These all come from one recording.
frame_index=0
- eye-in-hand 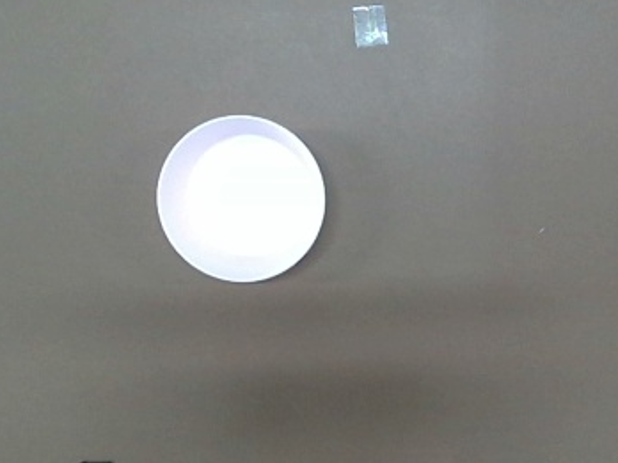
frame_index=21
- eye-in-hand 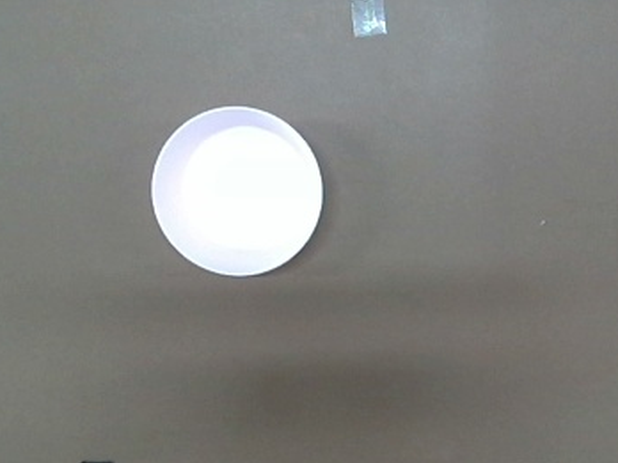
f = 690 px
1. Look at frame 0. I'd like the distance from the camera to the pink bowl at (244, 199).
53.2 cm.
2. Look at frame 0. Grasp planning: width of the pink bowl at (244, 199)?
12.4 cm.
